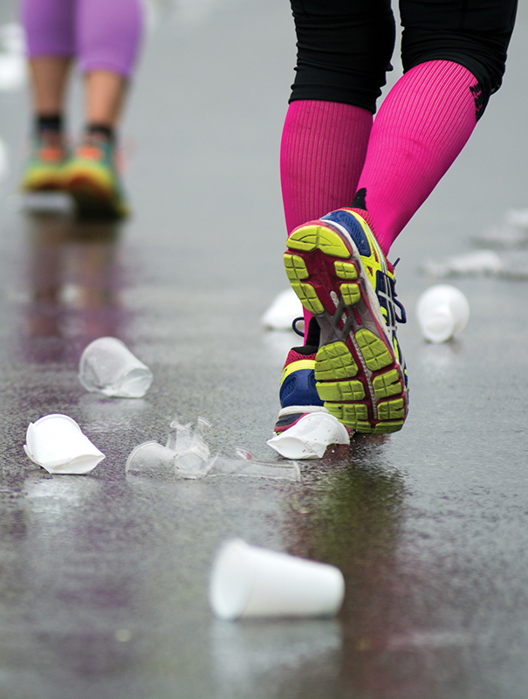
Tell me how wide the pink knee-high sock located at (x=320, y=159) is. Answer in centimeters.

~9.7 cm

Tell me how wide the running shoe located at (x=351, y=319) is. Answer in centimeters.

~8.9 cm

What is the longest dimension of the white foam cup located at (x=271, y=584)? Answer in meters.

~0.110 m

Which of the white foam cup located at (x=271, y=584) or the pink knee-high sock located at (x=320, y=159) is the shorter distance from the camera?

the white foam cup

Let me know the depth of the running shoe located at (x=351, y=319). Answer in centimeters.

~158.3 cm

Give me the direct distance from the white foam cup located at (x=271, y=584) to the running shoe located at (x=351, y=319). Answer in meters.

~0.415 m

